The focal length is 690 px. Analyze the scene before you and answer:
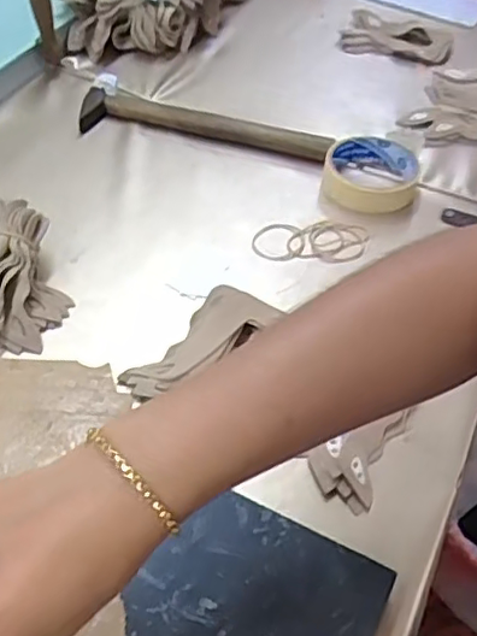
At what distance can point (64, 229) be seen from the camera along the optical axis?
0.582 meters

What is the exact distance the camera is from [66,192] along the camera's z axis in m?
0.616

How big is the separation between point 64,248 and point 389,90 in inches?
16.74

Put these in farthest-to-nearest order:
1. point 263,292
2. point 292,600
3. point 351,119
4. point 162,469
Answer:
point 351,119
point 263,292
point 292,600
point 162,469

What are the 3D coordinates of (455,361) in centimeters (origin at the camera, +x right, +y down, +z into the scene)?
(10.0, 2.1, 32.8)

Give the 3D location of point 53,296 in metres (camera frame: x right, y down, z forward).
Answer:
(-0.143, -0.016, 0.530)

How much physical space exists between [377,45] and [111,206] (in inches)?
16.70

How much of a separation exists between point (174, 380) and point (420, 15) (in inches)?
25.55

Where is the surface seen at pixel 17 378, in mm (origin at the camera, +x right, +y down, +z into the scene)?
(-147, 41, 449)

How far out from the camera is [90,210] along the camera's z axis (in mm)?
608

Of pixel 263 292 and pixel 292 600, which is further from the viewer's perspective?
pixel 263 292

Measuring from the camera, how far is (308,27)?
860 mm

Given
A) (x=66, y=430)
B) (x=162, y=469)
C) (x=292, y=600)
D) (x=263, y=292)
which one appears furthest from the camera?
(x=263, y=292)

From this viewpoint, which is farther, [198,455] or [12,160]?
[12,160]

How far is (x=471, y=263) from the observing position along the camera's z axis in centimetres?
31.5

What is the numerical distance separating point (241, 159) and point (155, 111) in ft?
0.331

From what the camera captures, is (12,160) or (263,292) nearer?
(263,292)

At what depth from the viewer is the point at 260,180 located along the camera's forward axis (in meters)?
0.666

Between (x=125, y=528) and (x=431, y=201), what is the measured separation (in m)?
0.490

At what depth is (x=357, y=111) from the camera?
29.93 inches

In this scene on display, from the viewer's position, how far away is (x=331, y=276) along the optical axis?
1.918 feet

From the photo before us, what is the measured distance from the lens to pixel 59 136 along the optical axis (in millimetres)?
681

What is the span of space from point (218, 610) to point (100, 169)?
425mm
